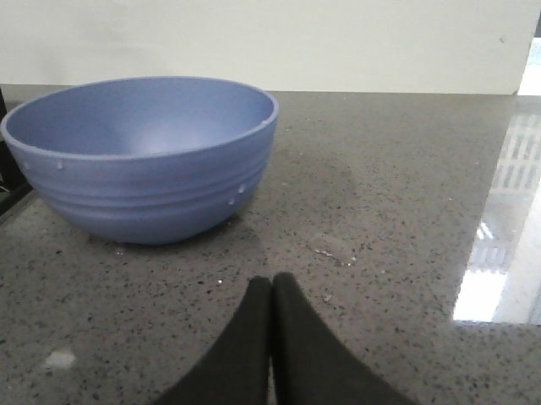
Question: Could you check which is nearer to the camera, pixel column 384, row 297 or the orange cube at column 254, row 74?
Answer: Not in frame

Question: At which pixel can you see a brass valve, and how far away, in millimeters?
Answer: Not in this picture

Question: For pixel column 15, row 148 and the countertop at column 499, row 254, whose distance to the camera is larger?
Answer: The countertop at column 499, row 254

